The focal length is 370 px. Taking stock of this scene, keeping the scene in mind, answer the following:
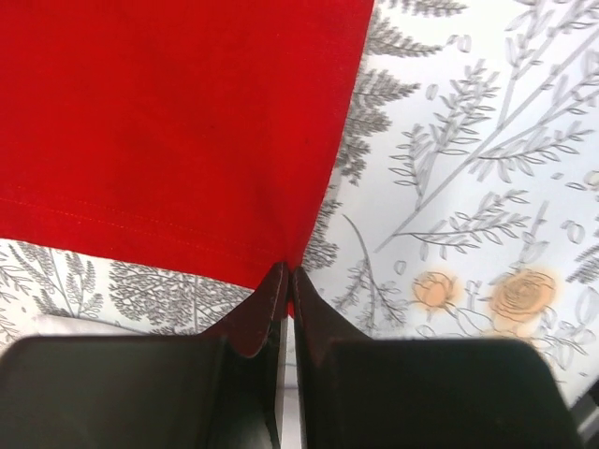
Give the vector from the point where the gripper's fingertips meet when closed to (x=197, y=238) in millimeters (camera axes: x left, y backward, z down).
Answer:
(38, -6, -13)

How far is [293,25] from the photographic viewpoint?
0.381ft

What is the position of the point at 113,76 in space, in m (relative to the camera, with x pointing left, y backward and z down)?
(0.062, -0.126, -0.052)

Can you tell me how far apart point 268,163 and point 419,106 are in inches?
2.24

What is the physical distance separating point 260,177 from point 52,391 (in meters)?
0.11

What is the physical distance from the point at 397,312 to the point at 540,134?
0.09m

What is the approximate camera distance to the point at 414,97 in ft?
0.41

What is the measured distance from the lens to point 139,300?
172 millimetres

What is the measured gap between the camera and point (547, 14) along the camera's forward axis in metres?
0.11

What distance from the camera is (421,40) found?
117mm

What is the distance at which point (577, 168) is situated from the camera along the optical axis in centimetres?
13.4

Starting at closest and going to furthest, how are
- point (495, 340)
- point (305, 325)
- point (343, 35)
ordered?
point (495, 340) < point (305, 325) < point (343, 35)

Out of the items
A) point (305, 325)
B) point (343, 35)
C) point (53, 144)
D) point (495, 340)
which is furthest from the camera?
point (53, 144)

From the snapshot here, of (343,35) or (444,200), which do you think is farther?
(444,200)

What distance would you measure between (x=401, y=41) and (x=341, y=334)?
0.311 ft

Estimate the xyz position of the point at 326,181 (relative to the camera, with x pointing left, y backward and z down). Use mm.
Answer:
(-13, -140, -17)

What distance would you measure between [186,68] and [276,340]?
0.318 feet

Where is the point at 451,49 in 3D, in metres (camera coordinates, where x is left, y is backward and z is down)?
(-0.052, -0.118, -0.058)

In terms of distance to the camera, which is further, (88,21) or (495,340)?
(88,21)

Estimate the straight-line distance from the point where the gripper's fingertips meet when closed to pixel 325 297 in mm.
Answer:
28

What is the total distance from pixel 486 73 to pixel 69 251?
7.04 inches

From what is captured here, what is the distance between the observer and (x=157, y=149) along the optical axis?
0.450 feet

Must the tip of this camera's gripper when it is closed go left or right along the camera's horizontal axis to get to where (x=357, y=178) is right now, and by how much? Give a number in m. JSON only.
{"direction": "right", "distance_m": 0.026}

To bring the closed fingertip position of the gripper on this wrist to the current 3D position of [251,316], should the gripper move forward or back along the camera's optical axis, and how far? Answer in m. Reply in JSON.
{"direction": "back", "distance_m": 0.060}

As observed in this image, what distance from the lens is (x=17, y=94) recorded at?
13.0 cm

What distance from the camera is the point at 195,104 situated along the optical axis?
0.423 feet
